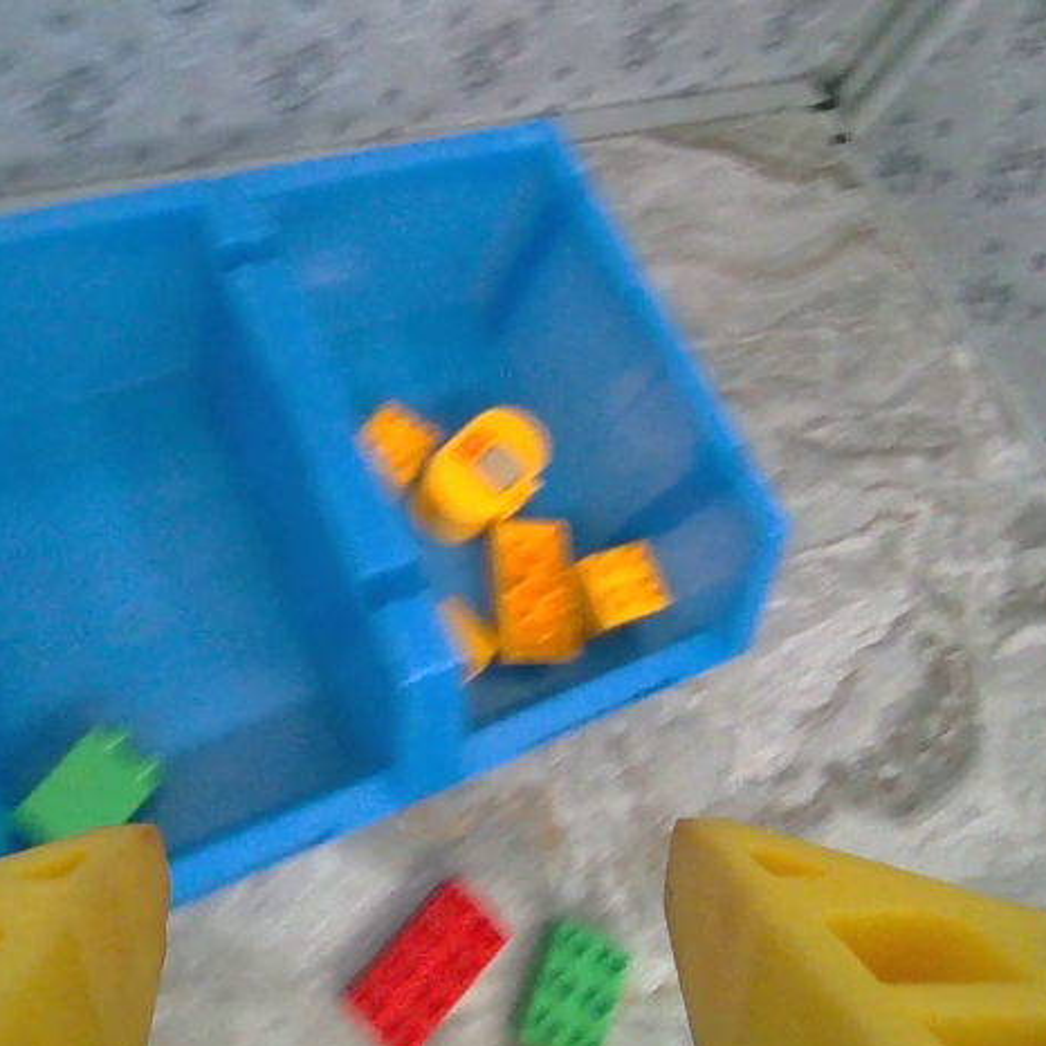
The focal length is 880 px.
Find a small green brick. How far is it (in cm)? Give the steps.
Position in the image: (573, 1004)
Edge pixels: (534, 980), (617, 1009)
Size in the image = √((617 − 534)² + (1009 − 980)²) = 88 px
True size ≈ 3.4 cm
Depth = focal length × true size ÷ size in the image = 880 × 3.4 ÷ 88 = 34.0 cm
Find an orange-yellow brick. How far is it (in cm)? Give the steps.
Position in the image: (398, 438)
Edge pixels: (373, 414), (423, 465)
Size in the image = √((423 − 373)² + (465 − 414)²) = 71 px
True size ≈ 3.3 cm
Depth = focal length × true size ÷ size in the image = 880 × 3.3 ÷ 71 = 40.9 cm
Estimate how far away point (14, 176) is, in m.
0.446
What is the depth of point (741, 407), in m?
0.490
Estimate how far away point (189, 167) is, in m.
0.486
